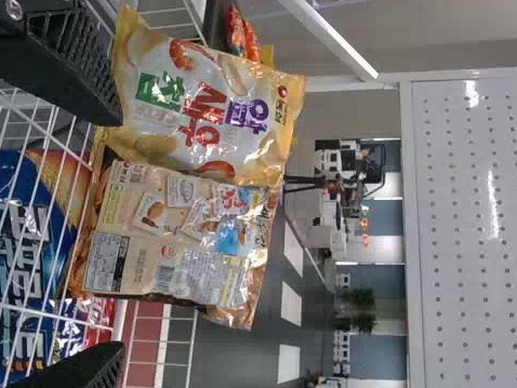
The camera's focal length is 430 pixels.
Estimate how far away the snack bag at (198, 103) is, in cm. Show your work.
Actual size ≈ 15.1 cm
Endpoints: (181, 169), (213, 51)
Apparent size = √((213 - 181)² + (169 - 51)²) = 122 px
Depth = focal length × actual size / apparent size = 430 × 15.1 / 122 = 53.2 cm
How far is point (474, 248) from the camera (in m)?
0.48
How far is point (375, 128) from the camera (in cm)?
241.6
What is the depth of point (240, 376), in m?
4.08
